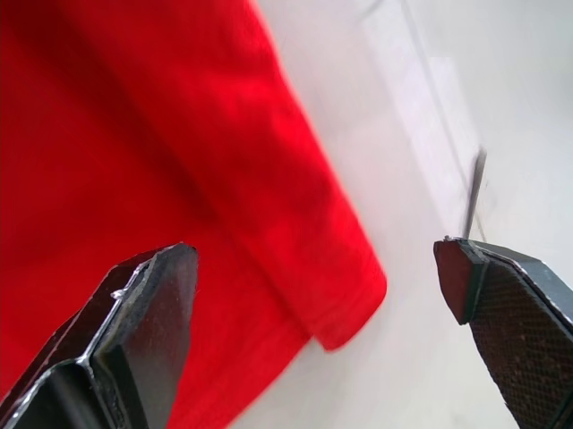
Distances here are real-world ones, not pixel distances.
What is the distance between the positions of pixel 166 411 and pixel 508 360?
0.243 ft

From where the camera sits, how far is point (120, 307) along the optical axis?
6.4 centimetres

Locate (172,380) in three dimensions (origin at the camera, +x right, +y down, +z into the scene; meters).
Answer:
(-0.025, 0.037, 0.077)

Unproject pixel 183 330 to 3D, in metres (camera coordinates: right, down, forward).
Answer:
(-0.025, 0.029, 0.085)

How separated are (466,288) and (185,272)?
0.227ft

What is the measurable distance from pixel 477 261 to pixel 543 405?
3.0cm

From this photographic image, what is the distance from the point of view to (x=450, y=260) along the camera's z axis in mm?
93

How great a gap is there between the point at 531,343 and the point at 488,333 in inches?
0.62

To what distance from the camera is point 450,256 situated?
9.3 cm

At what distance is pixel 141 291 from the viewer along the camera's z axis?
6.8 centimetres

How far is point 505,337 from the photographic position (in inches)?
2.94

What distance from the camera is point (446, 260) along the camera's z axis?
0.316ft

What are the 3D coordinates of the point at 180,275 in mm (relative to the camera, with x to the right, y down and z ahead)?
(-26, 15, 84)

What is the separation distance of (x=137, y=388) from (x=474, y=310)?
79mm

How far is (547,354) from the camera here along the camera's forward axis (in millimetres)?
63

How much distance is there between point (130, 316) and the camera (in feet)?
0.204

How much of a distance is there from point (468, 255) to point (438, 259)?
22 mm

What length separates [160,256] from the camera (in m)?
0.079
